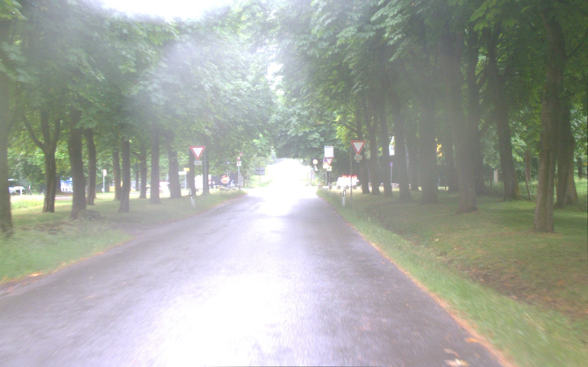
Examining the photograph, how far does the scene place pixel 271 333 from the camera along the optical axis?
9.68 metres

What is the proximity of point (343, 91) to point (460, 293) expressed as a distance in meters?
45.7

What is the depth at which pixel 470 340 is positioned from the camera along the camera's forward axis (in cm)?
954

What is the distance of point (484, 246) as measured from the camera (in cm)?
2430

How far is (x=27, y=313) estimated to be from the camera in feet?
38.3

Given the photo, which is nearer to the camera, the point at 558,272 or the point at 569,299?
the point at 569,299

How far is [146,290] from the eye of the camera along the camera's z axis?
13.5m

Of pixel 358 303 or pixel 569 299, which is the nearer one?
pixel 358 303

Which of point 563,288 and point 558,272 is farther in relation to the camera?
point 558,272

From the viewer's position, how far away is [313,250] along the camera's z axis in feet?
66.3

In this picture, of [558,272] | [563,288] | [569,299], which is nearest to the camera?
[569,299]

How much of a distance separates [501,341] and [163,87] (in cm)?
2387

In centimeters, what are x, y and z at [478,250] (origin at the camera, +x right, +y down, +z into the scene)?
(417, 158, 2351)

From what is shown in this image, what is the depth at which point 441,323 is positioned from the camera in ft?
34.5

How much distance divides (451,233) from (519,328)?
19.0 metres

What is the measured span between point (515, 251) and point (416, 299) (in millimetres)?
10153

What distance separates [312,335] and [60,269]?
939 cm

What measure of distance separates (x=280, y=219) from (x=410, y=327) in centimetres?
2218

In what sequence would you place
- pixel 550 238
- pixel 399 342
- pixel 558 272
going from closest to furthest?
pixel 399 342 < pixel 558 272 < pixel 550 238

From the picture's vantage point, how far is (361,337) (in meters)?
9.61

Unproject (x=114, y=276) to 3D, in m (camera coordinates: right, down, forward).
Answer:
(-2.68, 1.45, 15.81)

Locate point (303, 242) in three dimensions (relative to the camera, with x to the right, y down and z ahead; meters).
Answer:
(0.25, 1.31, 22.17)

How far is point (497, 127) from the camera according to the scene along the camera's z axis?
58.5 m
